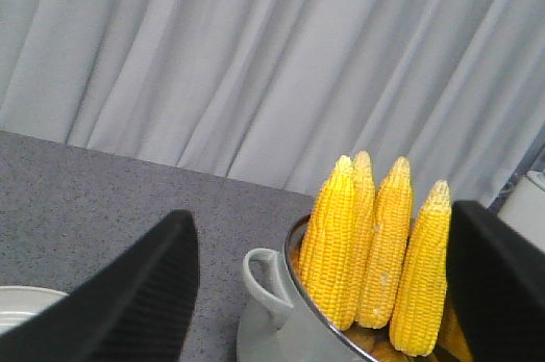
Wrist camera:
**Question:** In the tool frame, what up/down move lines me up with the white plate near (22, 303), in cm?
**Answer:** Go 24.0 cm down.

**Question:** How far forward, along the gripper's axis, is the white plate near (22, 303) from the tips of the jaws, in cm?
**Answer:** Around 25.2 cm forward.

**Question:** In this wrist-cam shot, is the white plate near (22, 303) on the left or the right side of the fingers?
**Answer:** The white plate near (22, 303)? left.

